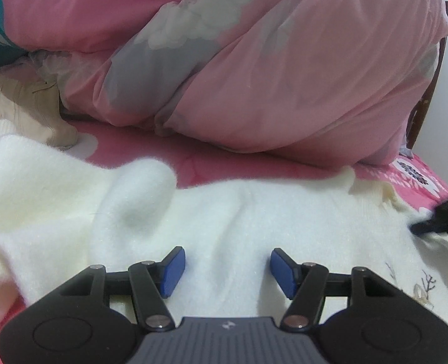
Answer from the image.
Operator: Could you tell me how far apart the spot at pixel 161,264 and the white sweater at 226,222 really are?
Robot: 8.1 cm.
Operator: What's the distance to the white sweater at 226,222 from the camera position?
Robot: 17.9 cm.
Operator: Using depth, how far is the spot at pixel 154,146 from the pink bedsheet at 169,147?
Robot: 2.0 cm.
